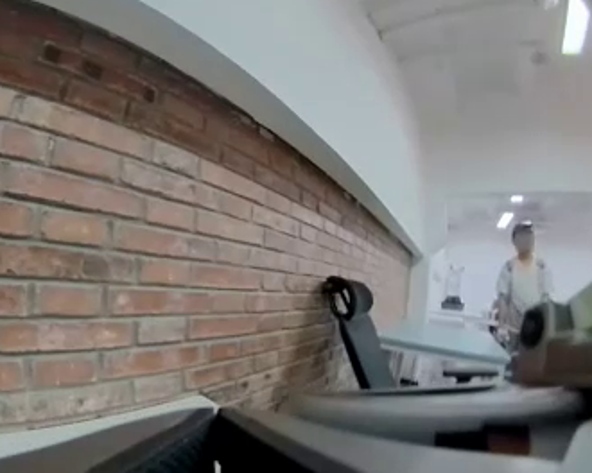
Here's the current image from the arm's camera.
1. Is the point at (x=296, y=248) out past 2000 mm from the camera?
no
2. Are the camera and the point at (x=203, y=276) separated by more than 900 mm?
no
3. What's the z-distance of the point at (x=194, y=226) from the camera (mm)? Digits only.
523
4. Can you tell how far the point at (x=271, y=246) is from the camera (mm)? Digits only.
750
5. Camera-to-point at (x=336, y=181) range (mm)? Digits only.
1154
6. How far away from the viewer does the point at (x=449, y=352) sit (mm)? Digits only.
1317
